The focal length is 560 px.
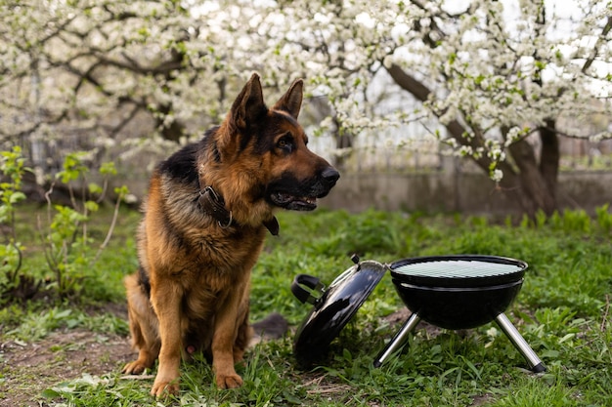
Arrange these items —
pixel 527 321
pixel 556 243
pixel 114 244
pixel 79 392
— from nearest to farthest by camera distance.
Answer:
pixel 79 392 < pixel 527 321 < pixel 556 243 < pixel 114 244

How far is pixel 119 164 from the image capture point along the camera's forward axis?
12.5m

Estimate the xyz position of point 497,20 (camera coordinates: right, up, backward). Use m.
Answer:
(1.56, 1.50, -4.61)

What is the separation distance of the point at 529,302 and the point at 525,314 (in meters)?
0.39

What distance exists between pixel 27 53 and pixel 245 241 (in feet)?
20.2

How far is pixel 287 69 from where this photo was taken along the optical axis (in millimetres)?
6418

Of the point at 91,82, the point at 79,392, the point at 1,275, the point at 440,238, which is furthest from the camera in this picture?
the point at 91,82

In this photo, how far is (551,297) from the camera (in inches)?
164

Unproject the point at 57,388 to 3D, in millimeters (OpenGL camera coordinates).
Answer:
(-1409, -1052, -3197)

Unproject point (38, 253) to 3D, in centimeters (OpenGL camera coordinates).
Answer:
(-358, -67, -756)

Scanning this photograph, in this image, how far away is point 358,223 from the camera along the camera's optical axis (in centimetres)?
699

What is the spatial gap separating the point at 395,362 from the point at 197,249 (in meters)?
1.31

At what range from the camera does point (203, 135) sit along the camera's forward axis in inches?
139

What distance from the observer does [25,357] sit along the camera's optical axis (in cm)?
391

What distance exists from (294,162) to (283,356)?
1421 millimetres

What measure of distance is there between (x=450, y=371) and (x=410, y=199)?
796 cm

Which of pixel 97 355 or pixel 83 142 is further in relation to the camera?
pixel 83 142

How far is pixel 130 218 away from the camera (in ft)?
35.2

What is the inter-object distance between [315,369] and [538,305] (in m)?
1.87

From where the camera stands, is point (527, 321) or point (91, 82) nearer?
point (527, 321)

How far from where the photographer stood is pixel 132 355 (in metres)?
4.14

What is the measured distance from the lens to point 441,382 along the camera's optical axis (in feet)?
10.0

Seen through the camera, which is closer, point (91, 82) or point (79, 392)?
point (79, 392)
